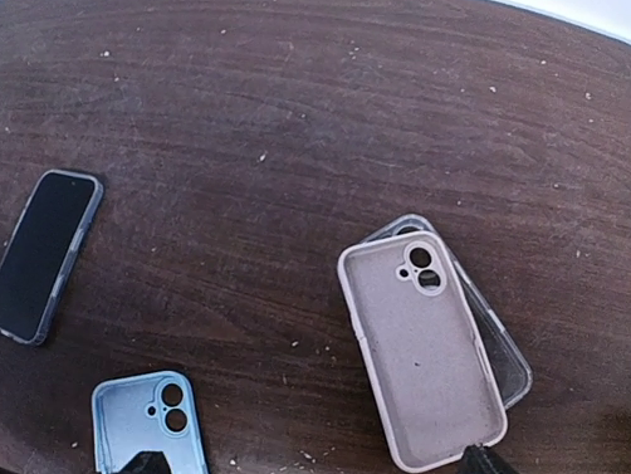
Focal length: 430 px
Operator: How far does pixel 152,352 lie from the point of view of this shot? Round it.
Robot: approximately 28 cm
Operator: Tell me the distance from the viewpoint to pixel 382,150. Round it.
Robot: approximately 34 cm
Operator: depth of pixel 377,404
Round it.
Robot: approximately 26 cm
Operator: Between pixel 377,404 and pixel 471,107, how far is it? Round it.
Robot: approximately 26 cm
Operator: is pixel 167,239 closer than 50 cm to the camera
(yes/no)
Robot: yes
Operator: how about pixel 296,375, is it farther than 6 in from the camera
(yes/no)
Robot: yes
